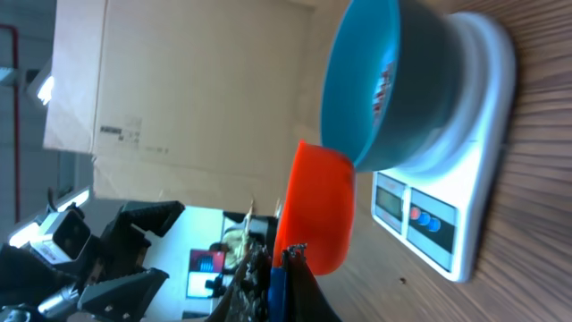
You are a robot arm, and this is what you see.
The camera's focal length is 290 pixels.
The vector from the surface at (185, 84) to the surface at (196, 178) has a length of 336 mm.
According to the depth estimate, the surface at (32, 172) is 3105 mm from the camera.
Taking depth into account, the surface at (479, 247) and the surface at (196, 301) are 3611 mm apart.
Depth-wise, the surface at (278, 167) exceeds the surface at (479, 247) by 879 mm.
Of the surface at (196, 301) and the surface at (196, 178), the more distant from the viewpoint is the surface at (196, 301).
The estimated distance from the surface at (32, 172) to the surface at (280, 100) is 3413 mm.
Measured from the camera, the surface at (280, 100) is 1044 mm away.
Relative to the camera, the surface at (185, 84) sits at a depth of 984 mm.
